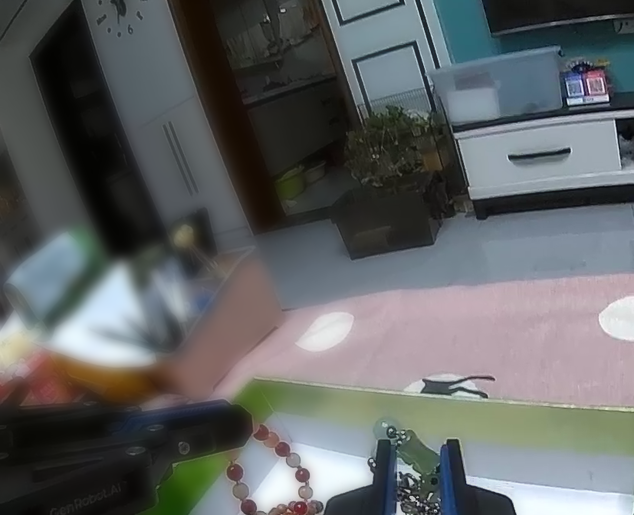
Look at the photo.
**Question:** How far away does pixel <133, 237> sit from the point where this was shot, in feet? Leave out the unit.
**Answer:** 13.3

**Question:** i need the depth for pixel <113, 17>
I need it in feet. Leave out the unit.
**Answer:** 8.6

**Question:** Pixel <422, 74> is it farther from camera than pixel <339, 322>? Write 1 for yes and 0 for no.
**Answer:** 1

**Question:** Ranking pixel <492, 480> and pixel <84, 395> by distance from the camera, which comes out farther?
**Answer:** pixel <84, 395>

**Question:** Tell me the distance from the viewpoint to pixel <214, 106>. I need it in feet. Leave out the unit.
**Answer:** 8.6

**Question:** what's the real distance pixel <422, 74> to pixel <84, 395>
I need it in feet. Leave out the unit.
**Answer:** 6.1

